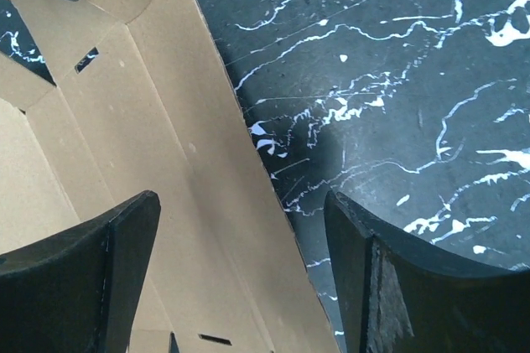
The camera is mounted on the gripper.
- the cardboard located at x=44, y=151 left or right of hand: Left
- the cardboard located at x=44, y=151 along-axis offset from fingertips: 8.9 centimeters
